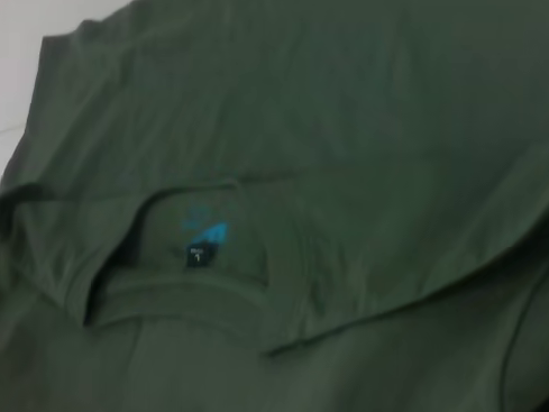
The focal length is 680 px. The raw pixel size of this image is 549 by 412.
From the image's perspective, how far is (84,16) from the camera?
2.220 ft

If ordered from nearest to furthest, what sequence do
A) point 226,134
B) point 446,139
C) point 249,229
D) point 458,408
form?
point 458,408 < point 446,139 < point 249,229 < point 226,134

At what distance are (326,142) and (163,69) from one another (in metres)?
0.20

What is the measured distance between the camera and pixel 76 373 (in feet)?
1.41

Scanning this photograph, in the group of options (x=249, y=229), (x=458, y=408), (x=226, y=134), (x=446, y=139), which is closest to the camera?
(x=458, y=408)

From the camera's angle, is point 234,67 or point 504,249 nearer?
point 504,249

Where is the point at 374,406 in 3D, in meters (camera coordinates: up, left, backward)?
(-0.086, -0.043, -0.288)

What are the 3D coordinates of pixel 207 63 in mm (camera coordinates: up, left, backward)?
(102, 48, -498)

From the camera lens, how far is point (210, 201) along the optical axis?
1.392ft

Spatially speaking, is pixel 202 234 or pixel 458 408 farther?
pixel 202 234

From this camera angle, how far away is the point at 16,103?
0.69 m

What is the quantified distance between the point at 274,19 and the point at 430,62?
0.480ft

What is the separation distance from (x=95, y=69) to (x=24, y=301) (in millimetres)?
209

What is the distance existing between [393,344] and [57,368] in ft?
0.81

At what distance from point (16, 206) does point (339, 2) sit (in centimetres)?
31.3

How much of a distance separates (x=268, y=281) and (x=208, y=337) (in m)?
0.05

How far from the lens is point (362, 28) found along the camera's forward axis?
408 millimetres

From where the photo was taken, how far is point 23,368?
18.35 inches

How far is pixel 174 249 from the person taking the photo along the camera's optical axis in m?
0.42

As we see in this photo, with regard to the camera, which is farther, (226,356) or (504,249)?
(226,356)

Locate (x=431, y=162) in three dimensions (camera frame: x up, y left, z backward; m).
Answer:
(0.021, -0.077, -0.329)

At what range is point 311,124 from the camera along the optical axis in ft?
1.30

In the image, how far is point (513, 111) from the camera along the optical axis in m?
0.31
